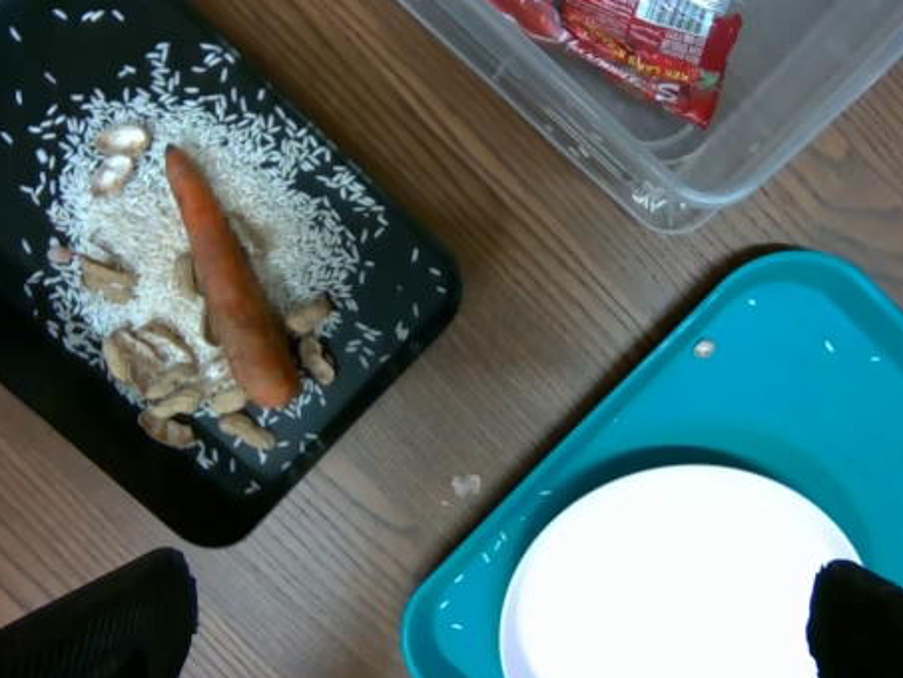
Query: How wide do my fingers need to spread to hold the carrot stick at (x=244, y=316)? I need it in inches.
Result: 1.0 in
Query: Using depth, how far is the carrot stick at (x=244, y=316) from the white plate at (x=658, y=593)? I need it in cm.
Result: Looks like 24.7 cm.
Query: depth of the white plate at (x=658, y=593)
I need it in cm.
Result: About 33.3 cm.
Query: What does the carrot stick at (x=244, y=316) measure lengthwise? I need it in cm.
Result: 12.9 cm, roughly.
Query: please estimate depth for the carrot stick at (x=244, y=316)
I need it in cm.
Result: 30.0 cm.
